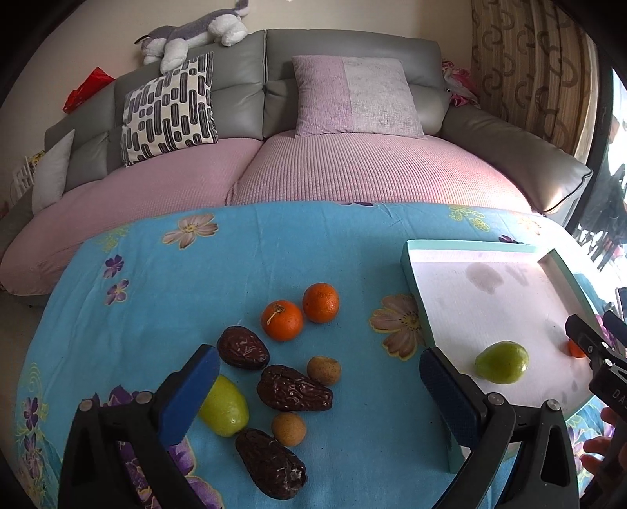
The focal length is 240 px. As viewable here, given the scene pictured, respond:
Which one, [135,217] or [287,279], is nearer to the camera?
[287,279]

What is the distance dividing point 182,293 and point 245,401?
146 millimetres

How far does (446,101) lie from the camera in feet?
2.323

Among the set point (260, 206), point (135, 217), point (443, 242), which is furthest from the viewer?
point (135, 217)

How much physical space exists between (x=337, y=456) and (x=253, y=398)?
0.259ft

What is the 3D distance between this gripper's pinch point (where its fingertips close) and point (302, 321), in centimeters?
7.4

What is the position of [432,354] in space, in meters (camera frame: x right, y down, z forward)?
(0.052, 0.036, 0.096)

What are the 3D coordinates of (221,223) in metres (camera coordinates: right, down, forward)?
(-0.139, -0.076, 0.321)

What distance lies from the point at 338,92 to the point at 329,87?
0.036 metres

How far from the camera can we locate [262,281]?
9.85 inches

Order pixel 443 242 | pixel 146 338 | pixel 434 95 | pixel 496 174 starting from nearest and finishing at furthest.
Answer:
pixel 146 338, pixel 443 242, pixel 496 174, pixel 434 95

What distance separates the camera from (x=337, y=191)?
1.313 feet

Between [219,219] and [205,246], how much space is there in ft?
0.194

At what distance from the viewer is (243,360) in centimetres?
17.3

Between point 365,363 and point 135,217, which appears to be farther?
point 135,217

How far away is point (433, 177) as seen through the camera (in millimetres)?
430

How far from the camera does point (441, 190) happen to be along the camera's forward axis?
41.3 cm

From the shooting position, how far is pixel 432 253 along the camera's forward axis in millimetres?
257

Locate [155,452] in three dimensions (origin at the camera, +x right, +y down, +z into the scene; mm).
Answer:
(-43, 46, 39)

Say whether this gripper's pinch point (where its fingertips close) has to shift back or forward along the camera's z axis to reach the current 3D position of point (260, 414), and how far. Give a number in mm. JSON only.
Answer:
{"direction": "forward", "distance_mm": 28}

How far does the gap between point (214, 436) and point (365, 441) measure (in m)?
0.113

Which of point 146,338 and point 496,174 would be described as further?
point 496,174

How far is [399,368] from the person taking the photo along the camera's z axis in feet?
0.605

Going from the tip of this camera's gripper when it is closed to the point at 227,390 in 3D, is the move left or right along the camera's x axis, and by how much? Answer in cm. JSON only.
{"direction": "left", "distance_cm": 6.3}

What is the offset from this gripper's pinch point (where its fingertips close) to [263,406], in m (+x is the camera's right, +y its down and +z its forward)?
(-0.042, 0.066, 0.033)

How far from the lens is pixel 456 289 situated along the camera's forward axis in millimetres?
235

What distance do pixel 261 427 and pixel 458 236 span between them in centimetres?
33.1
